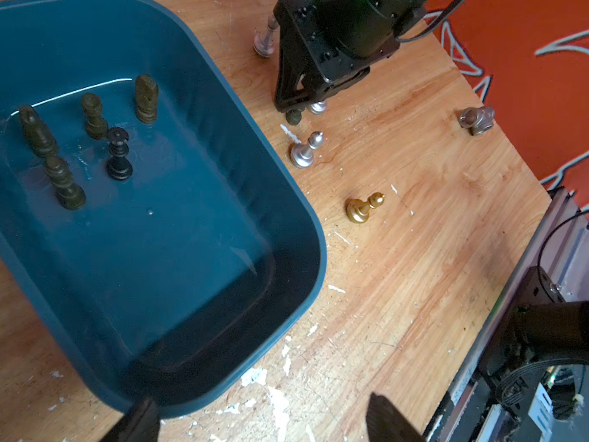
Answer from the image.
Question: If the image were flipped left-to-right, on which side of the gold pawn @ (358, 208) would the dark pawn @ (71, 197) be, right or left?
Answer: Right.

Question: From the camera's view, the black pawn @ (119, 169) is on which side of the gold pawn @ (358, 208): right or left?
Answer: Left.

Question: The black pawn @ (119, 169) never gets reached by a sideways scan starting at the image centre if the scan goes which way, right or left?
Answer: Right.

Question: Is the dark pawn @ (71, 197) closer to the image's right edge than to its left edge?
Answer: No.

